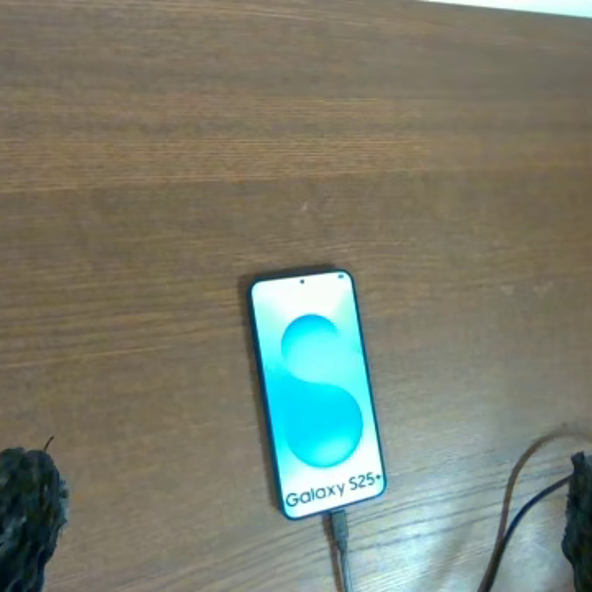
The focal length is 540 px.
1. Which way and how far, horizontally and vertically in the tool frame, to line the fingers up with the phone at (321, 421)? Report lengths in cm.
left 0.2, then down 16.0
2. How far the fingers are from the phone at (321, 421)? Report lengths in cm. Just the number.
26.7
